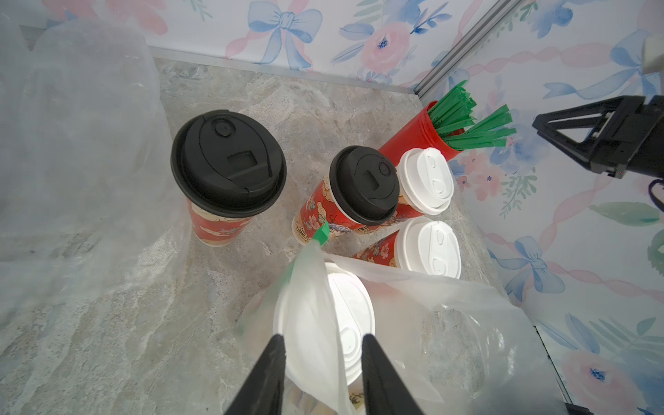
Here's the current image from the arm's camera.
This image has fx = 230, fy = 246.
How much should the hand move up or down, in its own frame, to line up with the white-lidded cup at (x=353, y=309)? Move the gripper 67mm down.
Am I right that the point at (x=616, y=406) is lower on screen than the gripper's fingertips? Yes.
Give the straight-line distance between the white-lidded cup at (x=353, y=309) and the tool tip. 103mm.
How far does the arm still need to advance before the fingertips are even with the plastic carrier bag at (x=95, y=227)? The plastic carrier bag at (x=95, y=227) is 167mm ahead.
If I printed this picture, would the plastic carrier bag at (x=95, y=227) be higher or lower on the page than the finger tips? The plastic carrier bag at (x=95, y=227) is higher in the picture.
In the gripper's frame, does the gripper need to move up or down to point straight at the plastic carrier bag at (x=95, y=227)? It's down.
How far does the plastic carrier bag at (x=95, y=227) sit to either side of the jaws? Should be 264mm left.
